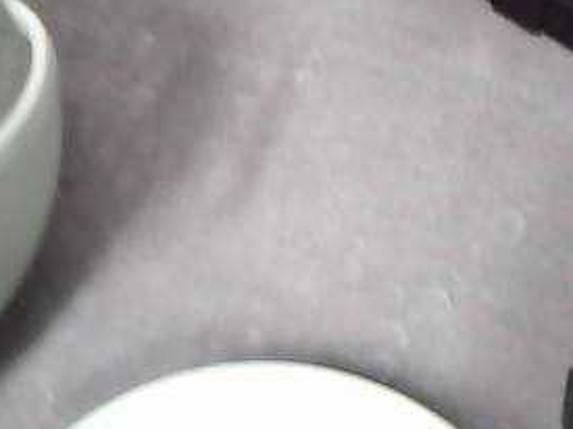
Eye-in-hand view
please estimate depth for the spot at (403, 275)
approximately 35.6 centimetres

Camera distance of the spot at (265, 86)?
approximately 40.3 centimetres

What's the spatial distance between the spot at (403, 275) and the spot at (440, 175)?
approximately 4.6 centimetres

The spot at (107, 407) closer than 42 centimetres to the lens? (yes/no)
yes

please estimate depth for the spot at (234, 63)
approximately 41.1 centimetres

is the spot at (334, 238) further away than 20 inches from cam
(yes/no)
no

